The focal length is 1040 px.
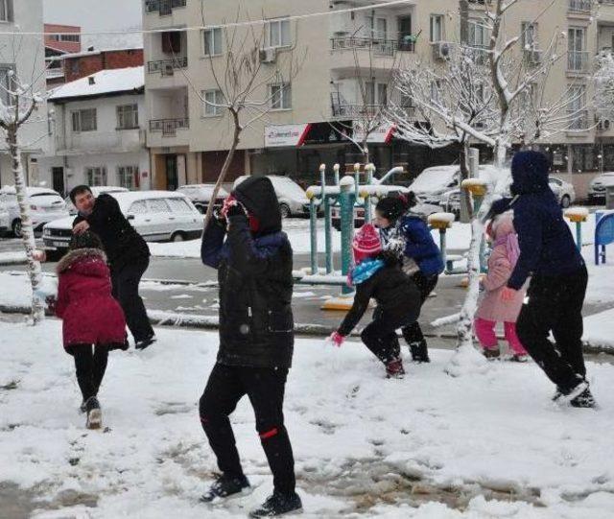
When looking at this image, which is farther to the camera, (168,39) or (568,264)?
(168,39)

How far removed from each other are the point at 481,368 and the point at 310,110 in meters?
35.2

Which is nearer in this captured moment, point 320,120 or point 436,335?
point 436,335

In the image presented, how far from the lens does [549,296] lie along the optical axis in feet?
21.5

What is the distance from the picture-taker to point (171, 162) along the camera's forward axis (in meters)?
49.4

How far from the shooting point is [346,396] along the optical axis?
7219 millimetres

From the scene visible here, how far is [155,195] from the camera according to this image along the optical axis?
2314 cm

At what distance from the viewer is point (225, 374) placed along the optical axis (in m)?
4.95

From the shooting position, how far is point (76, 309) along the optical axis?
21.7ft

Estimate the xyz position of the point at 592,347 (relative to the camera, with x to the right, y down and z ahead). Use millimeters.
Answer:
(2504, 774, 9086)

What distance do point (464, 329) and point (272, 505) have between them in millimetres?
3600

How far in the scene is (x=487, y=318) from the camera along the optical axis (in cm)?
832

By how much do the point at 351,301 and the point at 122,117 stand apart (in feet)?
133

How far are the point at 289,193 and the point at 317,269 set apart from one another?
23192 millimetres

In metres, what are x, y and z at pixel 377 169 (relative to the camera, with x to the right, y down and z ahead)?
(2.90, -3.71, 42.66)

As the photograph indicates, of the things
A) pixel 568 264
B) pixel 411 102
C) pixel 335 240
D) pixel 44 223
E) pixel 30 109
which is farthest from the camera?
pixel 411 102

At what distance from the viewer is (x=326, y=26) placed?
136ft

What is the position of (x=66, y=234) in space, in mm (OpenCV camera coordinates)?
(-4827, -501, 20797)

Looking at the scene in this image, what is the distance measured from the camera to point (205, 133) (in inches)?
1812

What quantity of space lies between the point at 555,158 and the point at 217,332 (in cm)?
4042

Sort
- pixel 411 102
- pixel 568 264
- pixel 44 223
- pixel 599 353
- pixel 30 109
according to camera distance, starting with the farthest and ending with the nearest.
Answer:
pixel 411 102 > pixel 44 223 > pixel 30 109 > pixel 599 353 > pixel 568 264

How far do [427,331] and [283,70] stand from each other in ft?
112
